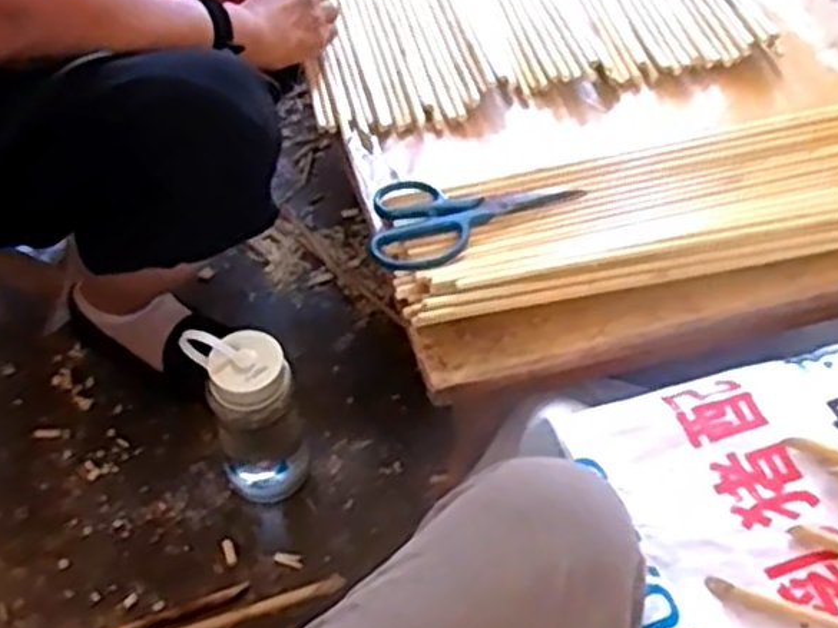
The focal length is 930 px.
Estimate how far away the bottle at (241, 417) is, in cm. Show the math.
Edge pixels: (229, 332), (287, 500)
Actual span ≈ 16.6 cm
Apparent span = √((287 - 229)² + (500 - 332)²) = 178 px
Depth = focal length · actual span / apparent span = 930 · 16.6 / 178 = 86.7 cm
